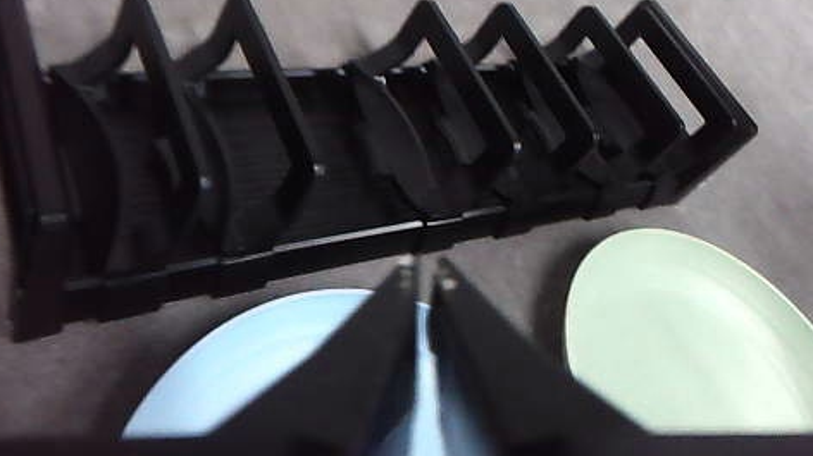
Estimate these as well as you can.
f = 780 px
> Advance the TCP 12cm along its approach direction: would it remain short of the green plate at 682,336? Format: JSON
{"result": true}
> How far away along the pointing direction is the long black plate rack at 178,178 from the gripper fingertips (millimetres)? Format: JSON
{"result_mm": 163}
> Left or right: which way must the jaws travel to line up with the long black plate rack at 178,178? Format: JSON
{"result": "left"}
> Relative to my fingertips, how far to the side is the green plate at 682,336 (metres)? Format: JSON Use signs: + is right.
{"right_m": 0.144}
